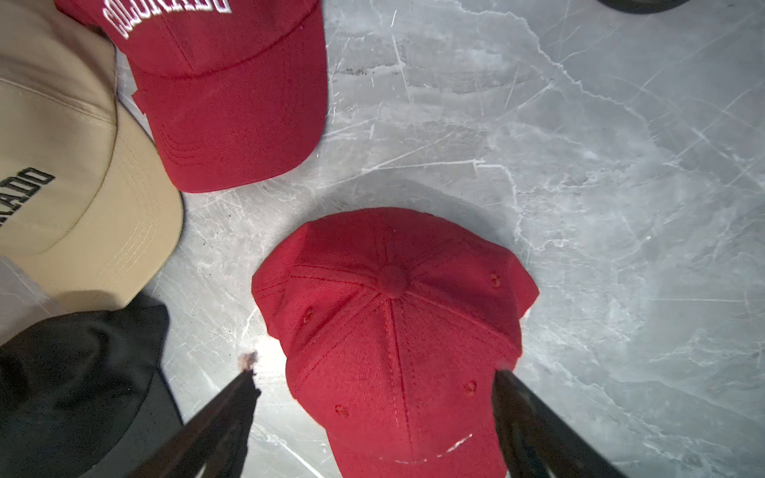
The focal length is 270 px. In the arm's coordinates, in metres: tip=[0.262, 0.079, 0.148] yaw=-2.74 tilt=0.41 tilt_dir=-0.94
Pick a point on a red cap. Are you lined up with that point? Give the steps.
Red cap: pixel (394, 301)
Going straight down, the gripper lands at: (384, 334)
Gap right in the picture ~ 0.005 m
Gap up in the picture ~ 0.015 m
Picture right, in the arm's axes = (cos(yaw), sin(yaw)) = (cos(-2.74), sin(-2.74)) = (-0.920, -0.391)
Picture up, in the arm's axes = (-sin(yaw), cos(yaw)) = (0.391, -0.920)
Move = gap right * picture right + gap up * picture up = 0.005 * (-0.920, -0.391) + 0.015 * (0.391, -0.920) = (0.001, -0.016) m
New position = tip + move = (0.262, 0.079) + (0.001, -0.016) = (0.263, 0.063) m
Distance to move = sqrt(0.001**2 + (-0.016)**2) = 0.016 m
Lined up (within 0.02 m)? 0.016 < 0.02, so yes
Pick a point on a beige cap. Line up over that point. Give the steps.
Beige cap: pixel (91, 210)
Going straight down, the gripper lands at: (384, 334)
Gap right in the picture ~ -0.259 m
Gap up in the picture ~ 0.059 m
Picture right, in the arm's axes = (cos(yaw), sin(yaw)) = (cos(-2.74), sin(-2.74)) = (-0.920, -0.391)
Picture up, in the arm's axes = (-sin(yaw), cos(yaw)) = (0.391, -0.920)
Move = gap right * picture right + gap up * picture up = -0.259 * (-0.920, -0.391) + 0.059 * (0.391, -0.920) = (0.261, 0.047) m
New position = tip + move = (0.262, 0.079) + (0.261, 0.047) = (0.523, 0.126) m
Distance to move = sqrt(0.261**2 + 0.047**2) = 0.265 m
Already lined up (within 0.02 m)? 0.265 >= 0.02, so no
